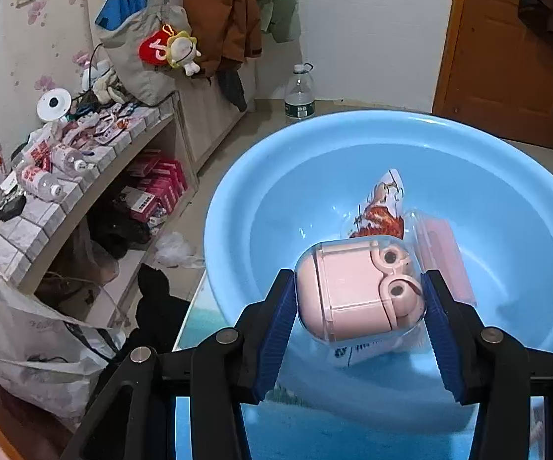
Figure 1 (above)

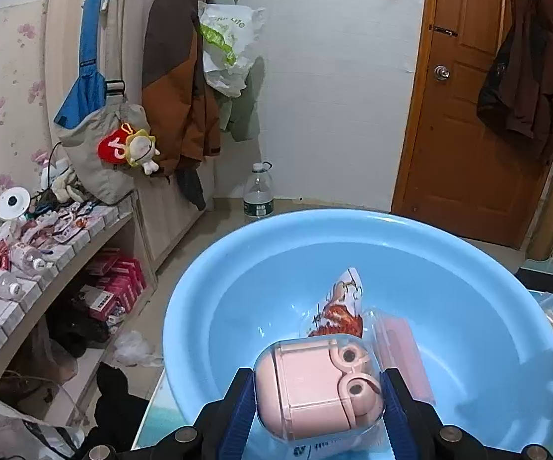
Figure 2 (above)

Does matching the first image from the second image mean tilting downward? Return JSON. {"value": "yes"}
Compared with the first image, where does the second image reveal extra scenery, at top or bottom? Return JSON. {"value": "top"}
